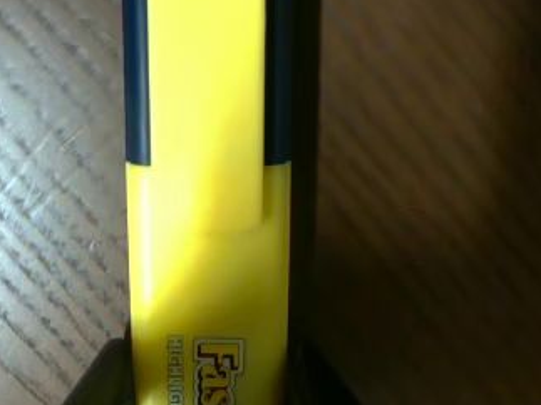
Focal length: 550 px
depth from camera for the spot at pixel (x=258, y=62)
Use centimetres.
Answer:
7.2 centimetres
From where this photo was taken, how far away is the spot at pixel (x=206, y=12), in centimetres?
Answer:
7.0 centimetres
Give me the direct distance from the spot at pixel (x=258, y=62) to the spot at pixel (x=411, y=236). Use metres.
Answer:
0.043 metres
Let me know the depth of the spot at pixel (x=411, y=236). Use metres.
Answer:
0.097 metres
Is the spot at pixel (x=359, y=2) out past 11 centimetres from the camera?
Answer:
No
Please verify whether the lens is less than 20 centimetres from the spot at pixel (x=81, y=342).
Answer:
Yes
